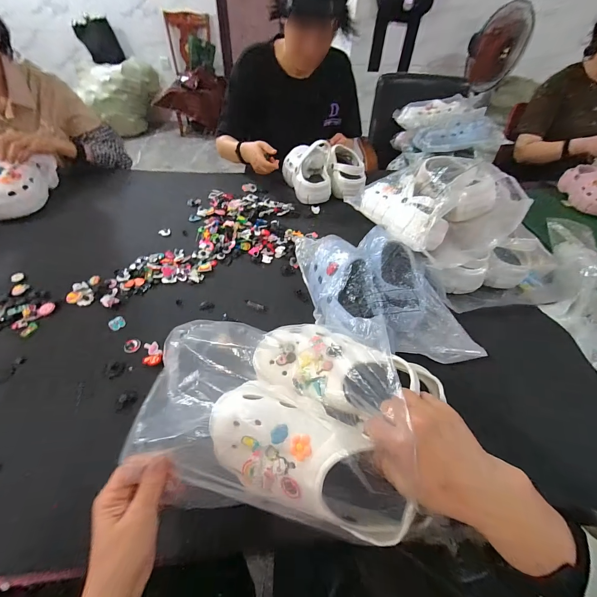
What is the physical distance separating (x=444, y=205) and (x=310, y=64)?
695 millimetres

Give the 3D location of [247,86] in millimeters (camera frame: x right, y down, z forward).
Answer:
(-172, -717, 983)

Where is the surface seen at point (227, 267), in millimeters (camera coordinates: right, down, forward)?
(-162, -69, 661)

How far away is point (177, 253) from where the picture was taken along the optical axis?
26.85 inches

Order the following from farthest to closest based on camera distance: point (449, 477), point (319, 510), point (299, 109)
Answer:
point (299, 109), point (319, 510), point (449, 477)

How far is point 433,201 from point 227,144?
30.22 inches

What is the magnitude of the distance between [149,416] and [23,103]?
109.4 cm

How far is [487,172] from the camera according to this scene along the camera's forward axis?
518 mm

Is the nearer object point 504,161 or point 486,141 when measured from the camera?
point 486,141

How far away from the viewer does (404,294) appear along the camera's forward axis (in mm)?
485

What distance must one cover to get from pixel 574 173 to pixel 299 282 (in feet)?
4.504

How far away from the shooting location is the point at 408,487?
0.858 feet

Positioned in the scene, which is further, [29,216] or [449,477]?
[29,216]

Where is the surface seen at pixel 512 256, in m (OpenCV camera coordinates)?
(0.430, -0.085, 0.586)

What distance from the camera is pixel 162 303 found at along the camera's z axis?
1.903ft

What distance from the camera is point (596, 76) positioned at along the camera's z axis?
1.307 meters

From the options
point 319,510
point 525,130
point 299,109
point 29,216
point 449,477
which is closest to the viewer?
point 449,477

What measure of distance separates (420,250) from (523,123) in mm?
1608

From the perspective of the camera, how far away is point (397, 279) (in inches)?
19.82

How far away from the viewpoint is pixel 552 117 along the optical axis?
4.655ft

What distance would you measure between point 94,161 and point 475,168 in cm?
106.2

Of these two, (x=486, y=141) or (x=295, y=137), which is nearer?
(x=295, y=137)

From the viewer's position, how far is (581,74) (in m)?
1.284
